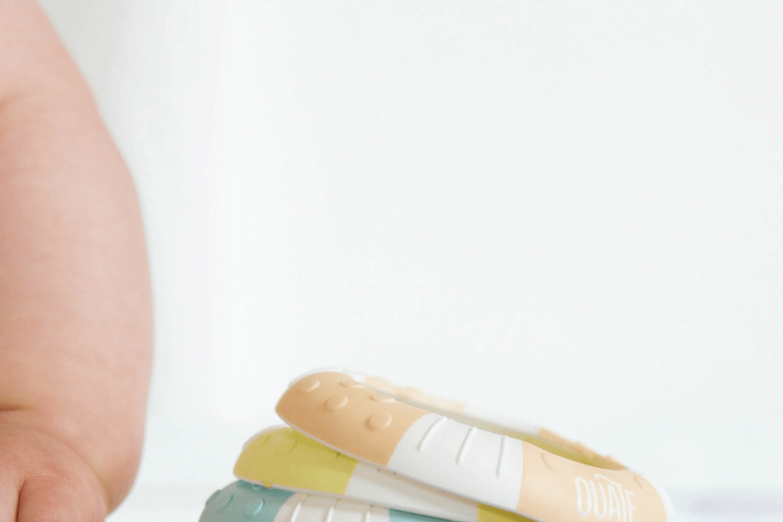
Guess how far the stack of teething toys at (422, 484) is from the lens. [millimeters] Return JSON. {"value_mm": 278}
